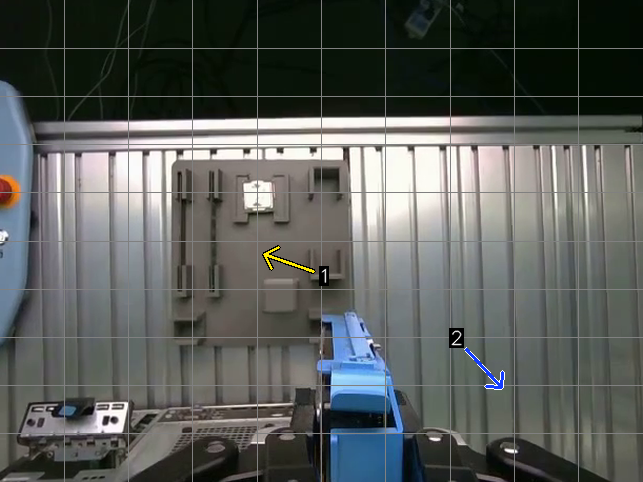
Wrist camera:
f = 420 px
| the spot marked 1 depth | 48.7 centimeters |
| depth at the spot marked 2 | 50.1 centimeters |
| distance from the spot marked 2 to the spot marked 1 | 33.1 centimeters |
